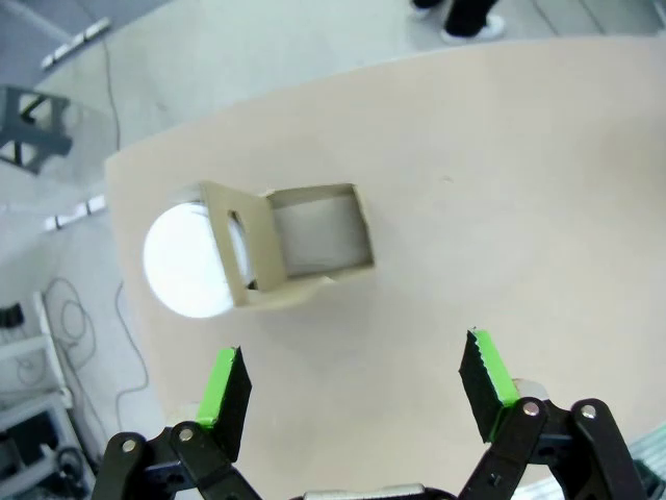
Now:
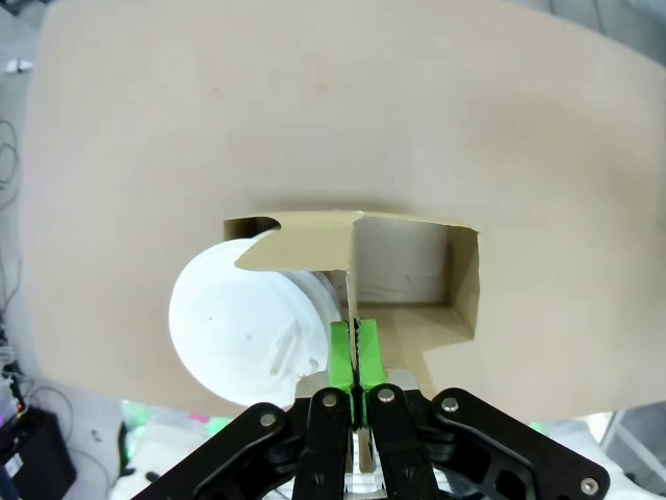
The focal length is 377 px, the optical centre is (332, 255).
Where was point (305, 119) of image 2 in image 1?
[443, 212]
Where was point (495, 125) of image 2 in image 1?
[597, 158]
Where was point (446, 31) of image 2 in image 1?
[528, 85]
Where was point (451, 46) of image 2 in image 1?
[536, 98]
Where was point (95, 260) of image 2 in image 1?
[262, 411]
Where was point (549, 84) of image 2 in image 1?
[619, 101]
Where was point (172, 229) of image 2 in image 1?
[343, 358]
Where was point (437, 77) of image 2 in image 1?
[538, 132]
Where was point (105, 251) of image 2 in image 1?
[272, 399]
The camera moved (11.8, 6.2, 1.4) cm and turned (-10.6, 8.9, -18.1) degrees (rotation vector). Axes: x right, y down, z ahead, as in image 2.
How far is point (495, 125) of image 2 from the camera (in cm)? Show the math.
Match in image 1: (597, 158)
Lens distortion: too large to triangulate
Estimated depth ≈ 41.7 cm
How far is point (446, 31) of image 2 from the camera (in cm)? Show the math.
Match in image 1: (528, 85)
Lens distortion: too large to triangulate
Estimated depth ≈ 39.6 cm
